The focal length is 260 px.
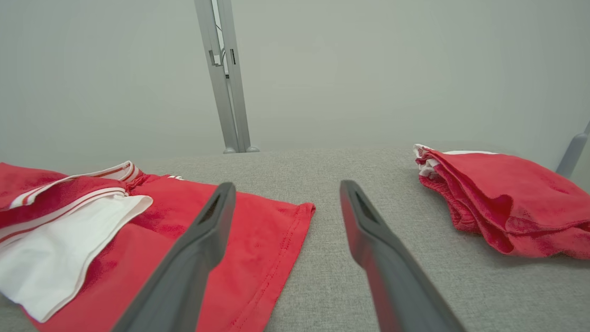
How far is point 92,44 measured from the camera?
0.617m

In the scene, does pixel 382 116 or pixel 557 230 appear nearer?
pixel 557 230

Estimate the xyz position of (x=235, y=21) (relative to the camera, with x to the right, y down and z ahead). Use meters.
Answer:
(-0.140, -0.341, 0.609)

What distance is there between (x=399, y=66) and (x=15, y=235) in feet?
2.467

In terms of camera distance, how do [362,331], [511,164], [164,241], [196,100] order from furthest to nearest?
[196,100] > [511,164] > [164,241] > [362,331]

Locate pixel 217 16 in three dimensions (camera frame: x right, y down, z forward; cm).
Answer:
(-18.4, -35.3, 60.4)

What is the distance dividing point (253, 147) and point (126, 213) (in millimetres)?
547

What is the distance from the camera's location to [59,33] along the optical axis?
60.0cm

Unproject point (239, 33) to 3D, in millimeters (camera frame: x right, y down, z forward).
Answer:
(-134, -319, 620)

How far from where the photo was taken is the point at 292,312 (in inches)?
7.83

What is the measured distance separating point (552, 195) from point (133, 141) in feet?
2.905

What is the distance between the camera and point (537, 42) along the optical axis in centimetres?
64.7

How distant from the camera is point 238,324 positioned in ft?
0.527

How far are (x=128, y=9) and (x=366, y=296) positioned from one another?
0.753 metres

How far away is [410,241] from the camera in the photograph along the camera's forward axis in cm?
25.7

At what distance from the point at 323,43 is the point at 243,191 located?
18.44 inches

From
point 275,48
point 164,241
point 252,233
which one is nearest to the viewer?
point 164,241

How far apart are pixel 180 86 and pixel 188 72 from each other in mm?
44

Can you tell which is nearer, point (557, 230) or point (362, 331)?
point (362, 331)

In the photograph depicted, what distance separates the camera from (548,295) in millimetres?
208

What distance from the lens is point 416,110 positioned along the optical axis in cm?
72.3

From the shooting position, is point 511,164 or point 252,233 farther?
point 511,164

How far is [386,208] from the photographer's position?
0.298m
